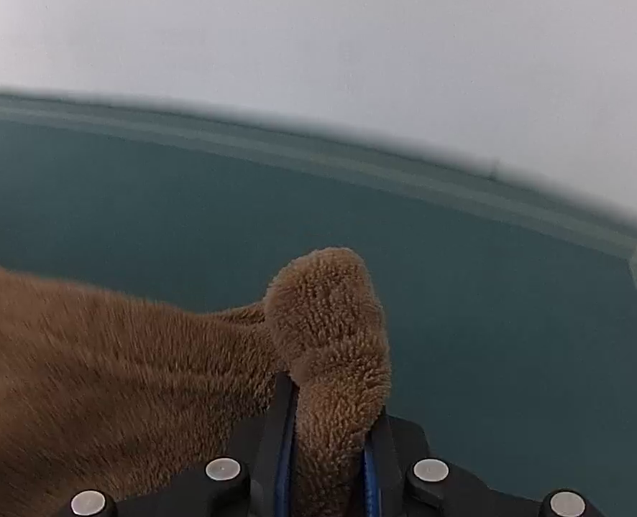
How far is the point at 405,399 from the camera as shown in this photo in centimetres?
23.1

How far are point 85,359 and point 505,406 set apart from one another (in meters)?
0.214

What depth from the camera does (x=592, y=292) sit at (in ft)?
0.936

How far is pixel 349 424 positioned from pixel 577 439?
199mm

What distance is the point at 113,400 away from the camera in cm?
14.3

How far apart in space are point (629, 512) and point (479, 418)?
0.111 metres

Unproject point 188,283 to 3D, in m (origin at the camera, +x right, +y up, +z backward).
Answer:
(-0.087, -0.017, -0.289)

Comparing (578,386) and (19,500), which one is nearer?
(19,500)

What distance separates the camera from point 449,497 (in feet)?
0.211

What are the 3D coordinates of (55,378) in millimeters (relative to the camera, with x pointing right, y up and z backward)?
(-101, -46, -146)

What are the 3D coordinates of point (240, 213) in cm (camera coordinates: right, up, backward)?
(-6.0, 3.5, -34.0)

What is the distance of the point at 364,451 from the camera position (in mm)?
83

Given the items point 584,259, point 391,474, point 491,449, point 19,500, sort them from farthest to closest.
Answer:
1. point 584,259
2. point 491,449
3. point 19,500
4. point 391,474

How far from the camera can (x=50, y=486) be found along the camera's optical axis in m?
0.126

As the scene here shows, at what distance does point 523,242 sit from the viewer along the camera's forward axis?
0.322 m

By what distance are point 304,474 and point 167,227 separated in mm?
277

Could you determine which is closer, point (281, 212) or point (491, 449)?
point (491, 449)

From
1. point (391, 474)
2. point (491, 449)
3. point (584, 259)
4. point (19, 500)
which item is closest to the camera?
point (391, 474)

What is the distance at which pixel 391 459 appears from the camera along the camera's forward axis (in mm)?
77

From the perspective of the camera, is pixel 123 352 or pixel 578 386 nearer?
pixel 123 352

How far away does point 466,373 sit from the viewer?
24.3 cm

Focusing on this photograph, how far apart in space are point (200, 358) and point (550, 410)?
196 mm

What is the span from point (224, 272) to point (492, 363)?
7.19 inches
